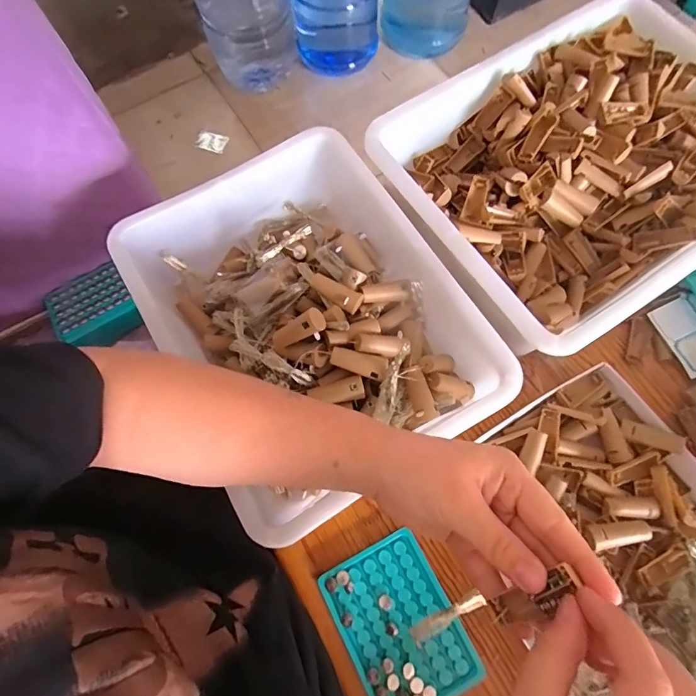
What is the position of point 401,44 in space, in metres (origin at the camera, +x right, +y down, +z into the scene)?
(0.174, -0.994, 1.431)

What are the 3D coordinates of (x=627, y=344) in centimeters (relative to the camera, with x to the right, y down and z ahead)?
(30.3, -0.4, 47.3)

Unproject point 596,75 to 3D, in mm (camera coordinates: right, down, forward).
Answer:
(254, -278, 446)

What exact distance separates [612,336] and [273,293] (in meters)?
0.37

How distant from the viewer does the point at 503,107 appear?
0.47m

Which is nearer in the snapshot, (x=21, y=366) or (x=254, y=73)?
(x=21, y=366)

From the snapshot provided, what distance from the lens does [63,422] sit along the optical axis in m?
0.25

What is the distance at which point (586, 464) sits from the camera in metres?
0.40

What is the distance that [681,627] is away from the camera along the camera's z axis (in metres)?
0.35

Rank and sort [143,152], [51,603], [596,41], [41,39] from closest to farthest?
[51,603] → [41,39] → [596,41] → [143,152]

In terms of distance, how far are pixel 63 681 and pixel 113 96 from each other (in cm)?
150.4

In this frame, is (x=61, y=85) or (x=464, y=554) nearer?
(x=464, y=554)

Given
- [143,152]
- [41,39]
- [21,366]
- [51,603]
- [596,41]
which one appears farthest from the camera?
[143,152]

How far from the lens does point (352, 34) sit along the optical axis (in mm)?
1316

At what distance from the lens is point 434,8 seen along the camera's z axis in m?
1.30

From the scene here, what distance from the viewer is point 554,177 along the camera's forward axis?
430mm

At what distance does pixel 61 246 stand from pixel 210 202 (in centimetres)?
23.0

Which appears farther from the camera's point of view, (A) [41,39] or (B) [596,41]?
(B) [596,41]

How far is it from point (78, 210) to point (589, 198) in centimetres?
55.9

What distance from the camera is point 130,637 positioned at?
0.23 m

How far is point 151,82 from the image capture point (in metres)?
1.35

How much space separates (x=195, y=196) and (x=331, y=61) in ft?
4.24

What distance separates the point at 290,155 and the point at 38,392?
1.057 feet
